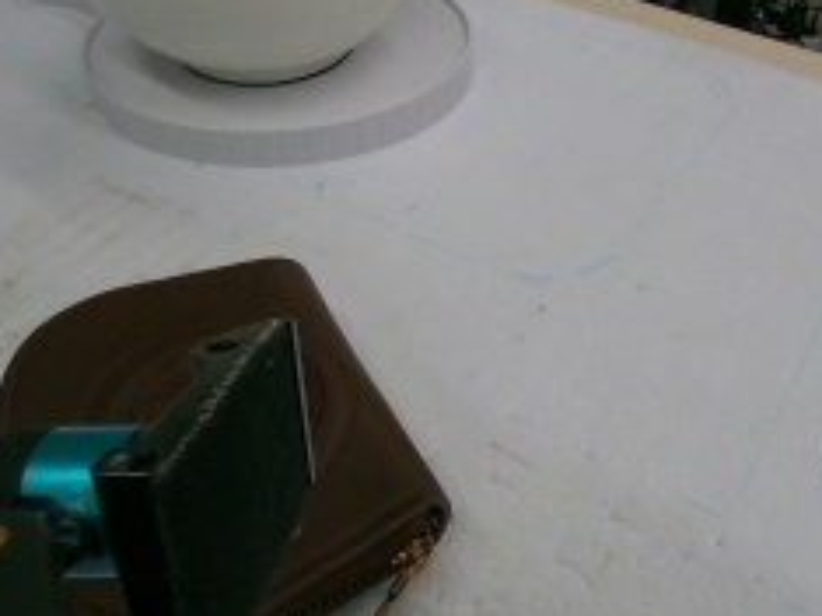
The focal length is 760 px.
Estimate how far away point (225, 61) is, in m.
0.287
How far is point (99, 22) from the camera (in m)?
0.335
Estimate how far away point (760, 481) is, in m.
0.203
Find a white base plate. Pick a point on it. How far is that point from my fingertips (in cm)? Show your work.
Where the fingertips would meet: at (569, 449), depth ≈ 11.2 cm
White base plate: at (334, 117), depth ≈ 29.2 cm
Forward = object depth - fingertip depth = 29.2 - 11.2 = 18.0 cm
Right of the fingertips ≈ -7.6 cm
Down from the fingertips ≈ -11.7 cm
Straight-line distance = √(forward² + right² + down²) = √(18.0² + (-7.6)² + (-11.7)²) = 22.8 cm
